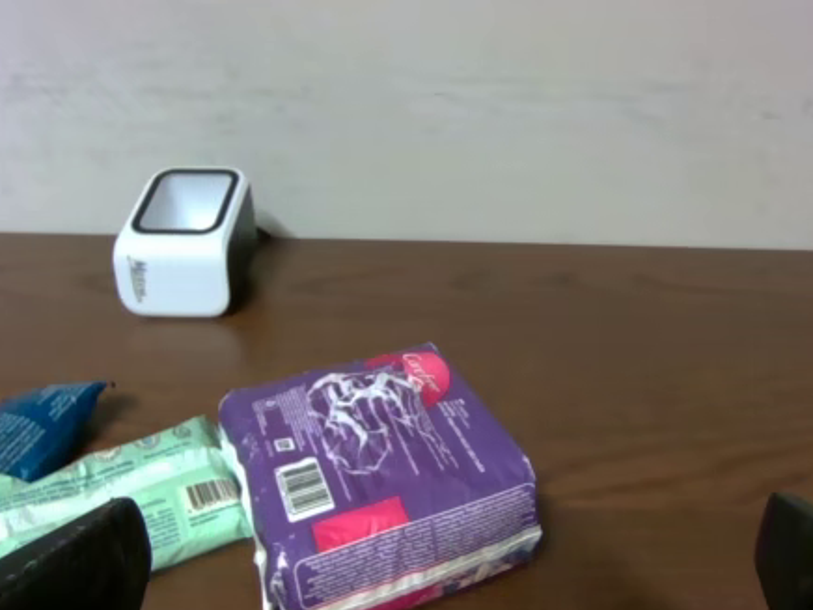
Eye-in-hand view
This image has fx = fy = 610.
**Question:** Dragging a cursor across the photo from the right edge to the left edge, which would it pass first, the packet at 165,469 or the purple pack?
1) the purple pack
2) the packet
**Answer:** 1

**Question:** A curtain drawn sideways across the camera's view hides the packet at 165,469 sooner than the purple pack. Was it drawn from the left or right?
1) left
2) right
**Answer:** 1

